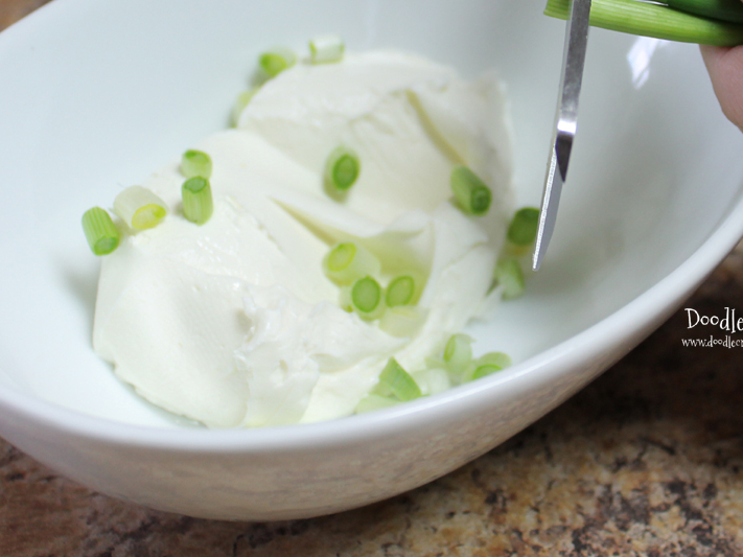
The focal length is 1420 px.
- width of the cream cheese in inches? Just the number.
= 2.6
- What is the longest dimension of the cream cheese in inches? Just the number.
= 4.1
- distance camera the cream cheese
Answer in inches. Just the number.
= 12.2
